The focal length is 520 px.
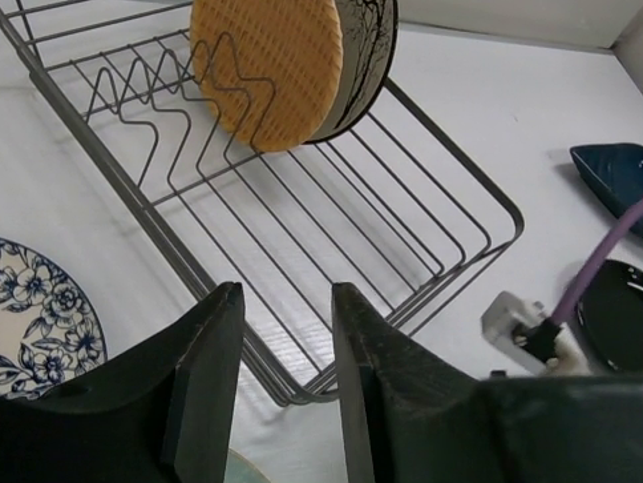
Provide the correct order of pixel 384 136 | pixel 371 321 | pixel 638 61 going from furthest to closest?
pixel 638 61 > pixel 384 136 > pixel 371 321

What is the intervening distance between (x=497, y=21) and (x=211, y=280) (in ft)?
2.122

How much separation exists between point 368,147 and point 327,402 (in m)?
0.276

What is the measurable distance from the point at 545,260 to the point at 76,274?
1.512ft

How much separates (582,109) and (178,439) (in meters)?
0.808

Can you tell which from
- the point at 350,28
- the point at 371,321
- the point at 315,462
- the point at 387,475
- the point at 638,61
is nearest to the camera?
the point at 387,475

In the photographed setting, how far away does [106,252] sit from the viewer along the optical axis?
406mm

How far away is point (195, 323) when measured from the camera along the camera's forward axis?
0.350ft

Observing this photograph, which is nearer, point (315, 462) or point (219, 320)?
point (219, 320)

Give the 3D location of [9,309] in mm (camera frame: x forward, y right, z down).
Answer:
(355, -218, 48)

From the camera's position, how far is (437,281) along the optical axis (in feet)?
1.619

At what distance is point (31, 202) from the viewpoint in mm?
405

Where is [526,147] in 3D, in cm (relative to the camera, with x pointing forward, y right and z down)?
(65.8, 25.8, -11.9)

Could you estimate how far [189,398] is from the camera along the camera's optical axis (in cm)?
8.7

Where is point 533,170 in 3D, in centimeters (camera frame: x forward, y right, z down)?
(63.8, 25.8, -8.6)

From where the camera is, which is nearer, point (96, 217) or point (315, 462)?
point (315, 462)

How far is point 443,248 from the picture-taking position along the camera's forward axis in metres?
0.522

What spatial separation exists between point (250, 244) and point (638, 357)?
0.401m

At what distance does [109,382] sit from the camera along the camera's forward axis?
0.076 m

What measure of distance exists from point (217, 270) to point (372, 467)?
14.48 inches

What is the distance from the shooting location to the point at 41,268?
1.200 feet

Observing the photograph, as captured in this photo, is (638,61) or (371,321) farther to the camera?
(638,61)

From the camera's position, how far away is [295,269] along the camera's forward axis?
45.3 cm
